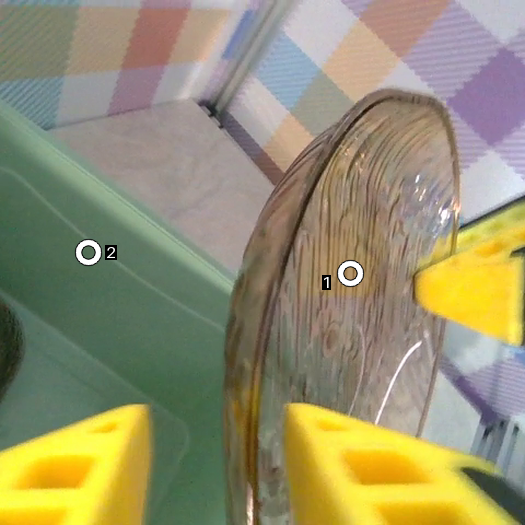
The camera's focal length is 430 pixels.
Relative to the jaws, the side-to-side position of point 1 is 50 mm to the right.
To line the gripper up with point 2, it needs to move 98 mm to the left.
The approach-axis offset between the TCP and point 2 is 241 mm.
